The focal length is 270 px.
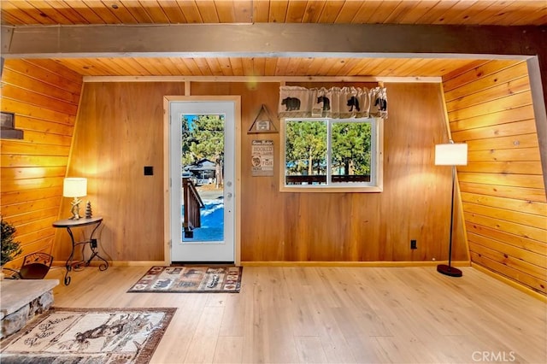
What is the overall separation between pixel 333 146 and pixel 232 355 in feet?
8.70

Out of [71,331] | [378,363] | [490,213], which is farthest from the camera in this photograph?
[490,213]

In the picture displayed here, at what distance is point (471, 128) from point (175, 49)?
3.31m

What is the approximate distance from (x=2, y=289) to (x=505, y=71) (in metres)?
4.98

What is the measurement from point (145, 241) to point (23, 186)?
1399 mm

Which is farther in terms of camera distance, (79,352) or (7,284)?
(7,284)

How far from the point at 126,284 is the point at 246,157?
6.63ft

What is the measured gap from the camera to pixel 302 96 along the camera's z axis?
3393mm

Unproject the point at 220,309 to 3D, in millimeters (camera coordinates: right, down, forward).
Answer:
(-493, 1180, 2471)

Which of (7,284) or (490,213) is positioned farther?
(490,213)

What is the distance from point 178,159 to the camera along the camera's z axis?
3.52 metres

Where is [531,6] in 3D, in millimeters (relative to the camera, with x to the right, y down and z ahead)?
(1815, -1237, 1884)

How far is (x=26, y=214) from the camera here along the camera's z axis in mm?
2943

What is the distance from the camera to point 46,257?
339 centimetres

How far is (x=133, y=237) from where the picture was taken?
3.54 metres

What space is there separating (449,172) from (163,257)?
13.0 ft

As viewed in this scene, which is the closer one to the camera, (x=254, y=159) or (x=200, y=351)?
(x=200, y=351)

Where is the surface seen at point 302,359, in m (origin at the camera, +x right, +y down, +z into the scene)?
(0.20, 1.22, 1.83)

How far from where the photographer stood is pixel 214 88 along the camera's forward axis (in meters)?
3.48

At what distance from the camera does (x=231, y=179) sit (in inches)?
139

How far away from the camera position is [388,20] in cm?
206

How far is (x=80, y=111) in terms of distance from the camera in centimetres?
344

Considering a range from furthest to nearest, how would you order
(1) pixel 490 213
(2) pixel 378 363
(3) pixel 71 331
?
(1) pixel 490 213, (3) pixel 71 331, (2) pixel 378 363
